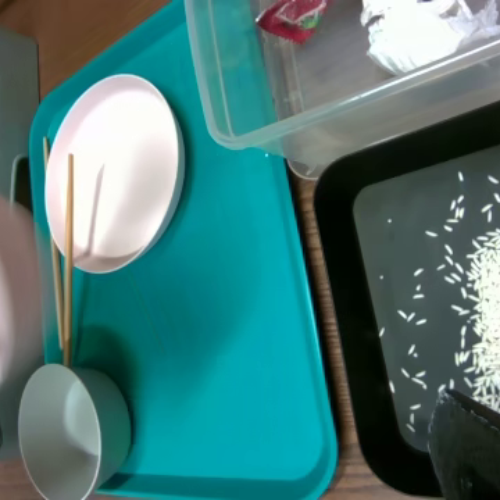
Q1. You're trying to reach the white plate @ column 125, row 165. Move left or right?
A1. Left

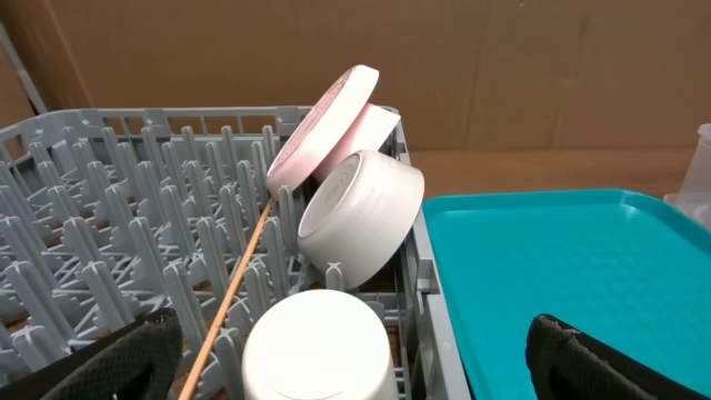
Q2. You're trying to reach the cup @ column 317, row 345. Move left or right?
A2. Left

